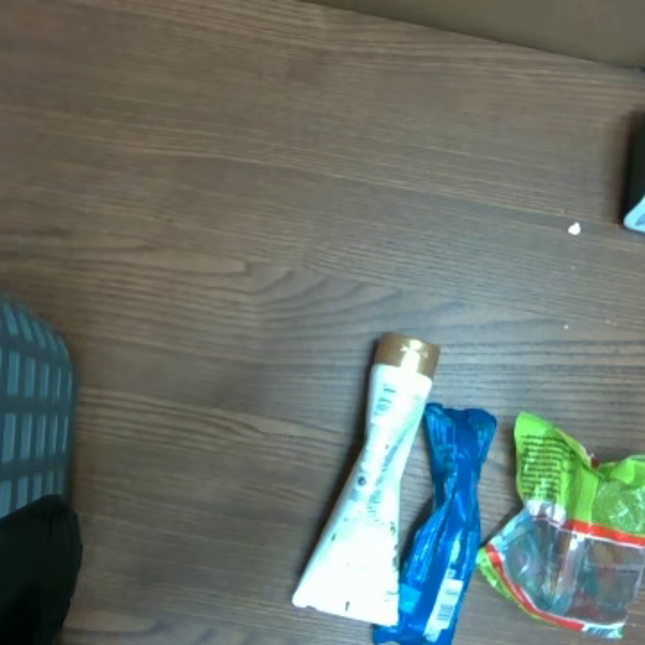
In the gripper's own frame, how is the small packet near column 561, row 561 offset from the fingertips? Right by 13.5 cm / down by 26.7 cm / forward by 23.1 cm
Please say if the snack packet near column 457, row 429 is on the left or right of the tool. Right
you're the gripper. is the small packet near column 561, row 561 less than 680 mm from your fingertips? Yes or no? Yes
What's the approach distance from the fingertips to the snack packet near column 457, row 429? 29.8 cm
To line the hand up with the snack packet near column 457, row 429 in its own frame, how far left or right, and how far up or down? Right by 6.4 cm / down by 19.9 cm
